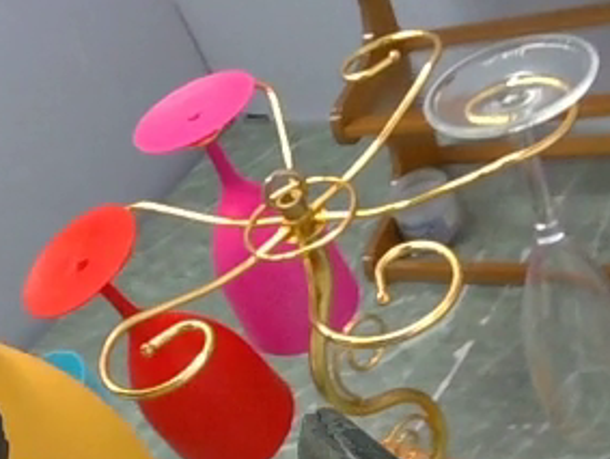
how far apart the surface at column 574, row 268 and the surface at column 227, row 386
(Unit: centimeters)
19.2 cm
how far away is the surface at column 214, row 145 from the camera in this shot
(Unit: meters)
0.496 m
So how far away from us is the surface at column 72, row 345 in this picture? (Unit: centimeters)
95.0 cm
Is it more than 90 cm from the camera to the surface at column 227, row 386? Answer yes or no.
no
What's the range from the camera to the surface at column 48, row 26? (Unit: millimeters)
981 mm
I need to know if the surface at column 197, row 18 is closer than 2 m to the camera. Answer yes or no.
yes
